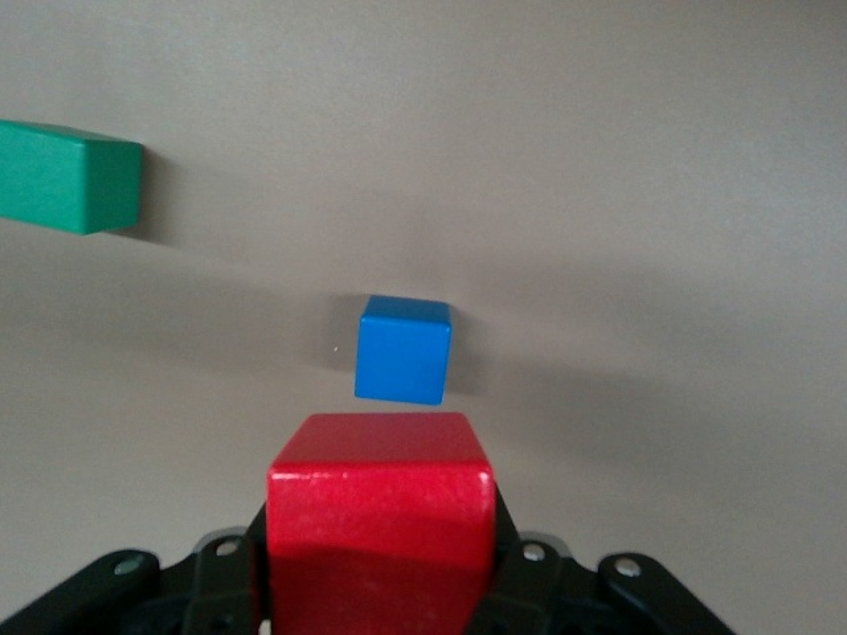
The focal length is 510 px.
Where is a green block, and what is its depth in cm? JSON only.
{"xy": [69, 179], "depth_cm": 25.7}
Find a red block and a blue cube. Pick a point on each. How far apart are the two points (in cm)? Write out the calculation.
Red block: pixel (380, 499), depth ≈ 11.7 cm
Blue cube: pixel (404, 334), depth ≈ 27.6 cm
Difference across the image ≈ 3.3 cm
Depth difference = 27.6 - 11.7 = 15.9 cm
Straight-line distance = √(difference across the image² + depth difference²) = √(3.3² + 15.9²) = 16.2 cm
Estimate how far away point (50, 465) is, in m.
0.36
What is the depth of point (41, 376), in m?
0.34
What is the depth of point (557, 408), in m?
0.34
